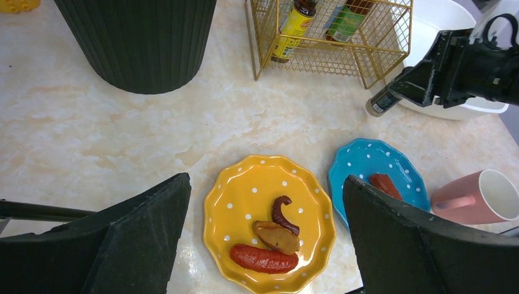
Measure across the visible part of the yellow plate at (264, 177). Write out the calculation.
Actual size: about 18.9 cm
Edges: (205, 224), (333, 224)
Size in pixels = 333 - 205 = 128 px
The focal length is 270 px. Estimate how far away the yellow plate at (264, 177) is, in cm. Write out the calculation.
Depth = focal length * actual size / size in pixels = 270 * 18.9 / 128 = 39.9 cm
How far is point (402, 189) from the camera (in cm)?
47.9
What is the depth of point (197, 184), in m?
0.386
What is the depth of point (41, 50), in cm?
40.1
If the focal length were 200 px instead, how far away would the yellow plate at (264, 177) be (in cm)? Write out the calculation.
Depth = focal length * actual size / size in pixels = 200 * 18.9 / 128 = 29.5 cm
